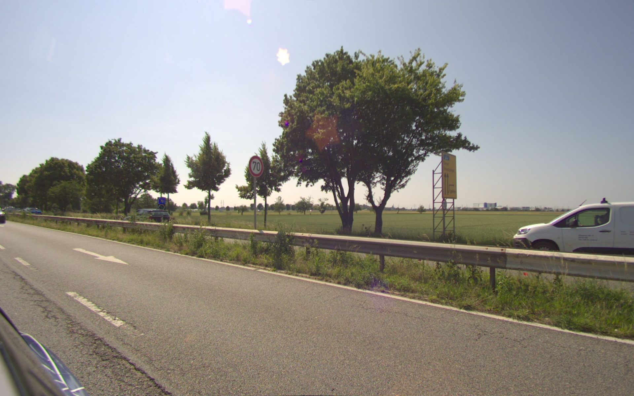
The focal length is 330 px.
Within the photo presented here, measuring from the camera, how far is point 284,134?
2201cm

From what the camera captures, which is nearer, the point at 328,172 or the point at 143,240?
the point at 143,240

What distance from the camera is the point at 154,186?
2132 inches

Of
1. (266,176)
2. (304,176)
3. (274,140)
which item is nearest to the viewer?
(274,140)

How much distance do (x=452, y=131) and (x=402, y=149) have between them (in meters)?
3.17

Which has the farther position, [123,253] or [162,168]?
[162,168]

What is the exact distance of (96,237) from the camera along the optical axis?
15.7 meters

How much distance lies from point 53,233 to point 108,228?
6256mm

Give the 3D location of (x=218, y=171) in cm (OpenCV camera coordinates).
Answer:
(-1069, -281, 3777)

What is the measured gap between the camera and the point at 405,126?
63.9 ft

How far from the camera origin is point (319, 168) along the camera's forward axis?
26.8m

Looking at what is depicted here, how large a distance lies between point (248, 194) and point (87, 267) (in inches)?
949

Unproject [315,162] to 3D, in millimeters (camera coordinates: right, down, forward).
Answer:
(261, -2687, 26185)

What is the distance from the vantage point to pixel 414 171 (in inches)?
814

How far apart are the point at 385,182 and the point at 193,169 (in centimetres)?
2499

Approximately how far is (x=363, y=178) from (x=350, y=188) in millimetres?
3862

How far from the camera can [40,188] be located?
7903cm

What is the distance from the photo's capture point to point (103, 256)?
9.85 metres

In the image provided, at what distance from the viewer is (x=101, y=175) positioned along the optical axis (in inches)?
1843

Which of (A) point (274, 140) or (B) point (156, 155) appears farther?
(B) point (156, 155)

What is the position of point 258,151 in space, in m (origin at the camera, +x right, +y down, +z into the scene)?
(-5.31, -4.36, 32.53)

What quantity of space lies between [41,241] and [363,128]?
16.2 m

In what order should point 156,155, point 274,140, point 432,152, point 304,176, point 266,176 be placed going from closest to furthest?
point 432,152, point 274,140, point 304,176, point 266,176, point 156,155
